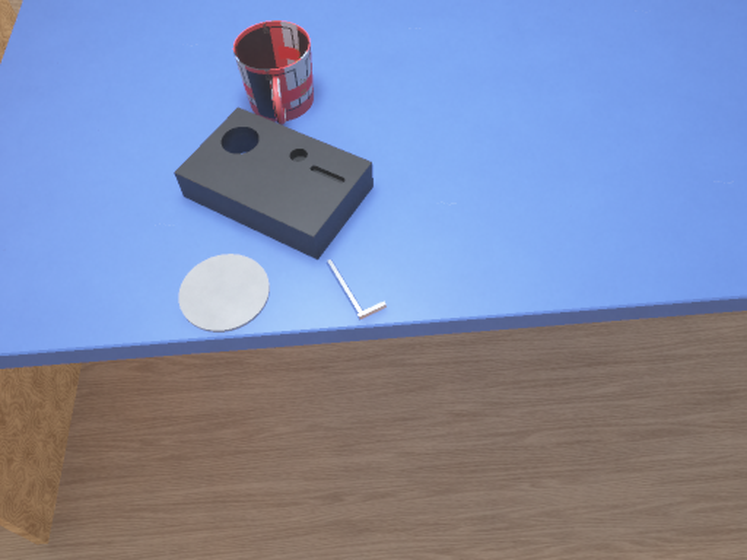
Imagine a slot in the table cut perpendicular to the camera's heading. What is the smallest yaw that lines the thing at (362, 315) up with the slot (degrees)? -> 62
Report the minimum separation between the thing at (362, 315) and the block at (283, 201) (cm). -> 1.1
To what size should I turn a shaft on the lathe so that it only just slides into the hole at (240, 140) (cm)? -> 4.2
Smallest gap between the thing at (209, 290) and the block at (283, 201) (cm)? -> 3.5
